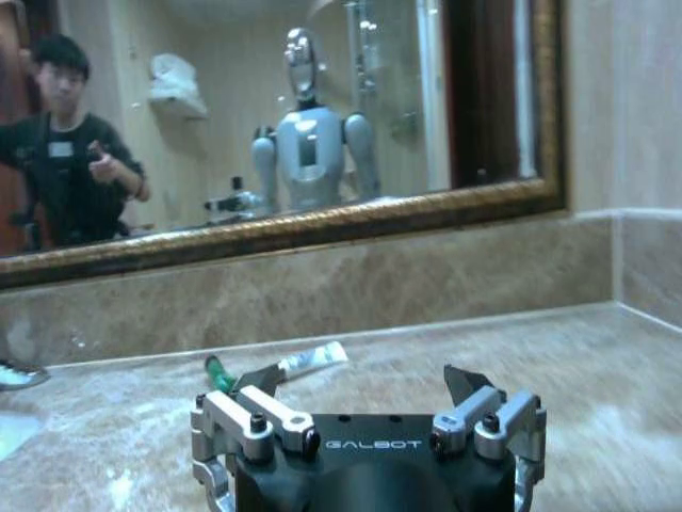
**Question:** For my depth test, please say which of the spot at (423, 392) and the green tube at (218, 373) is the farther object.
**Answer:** The green tube at (218, 373)

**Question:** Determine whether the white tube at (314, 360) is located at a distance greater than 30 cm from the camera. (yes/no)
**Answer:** Yes

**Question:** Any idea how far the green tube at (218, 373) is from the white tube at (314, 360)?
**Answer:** 14.5 cm

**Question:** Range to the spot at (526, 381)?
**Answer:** 41.9 cm

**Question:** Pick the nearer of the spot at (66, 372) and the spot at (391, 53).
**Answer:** The spot at (66, 372)

